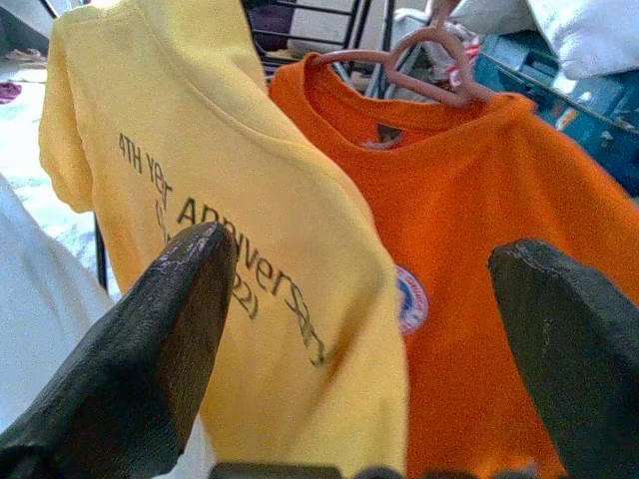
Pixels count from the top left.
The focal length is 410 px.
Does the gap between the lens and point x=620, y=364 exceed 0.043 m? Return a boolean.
true
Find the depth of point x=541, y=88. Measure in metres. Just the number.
0.730
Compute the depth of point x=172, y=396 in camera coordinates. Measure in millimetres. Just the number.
66
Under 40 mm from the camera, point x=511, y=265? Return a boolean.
false
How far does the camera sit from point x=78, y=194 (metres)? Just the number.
0.394
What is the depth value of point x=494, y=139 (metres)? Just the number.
0.252
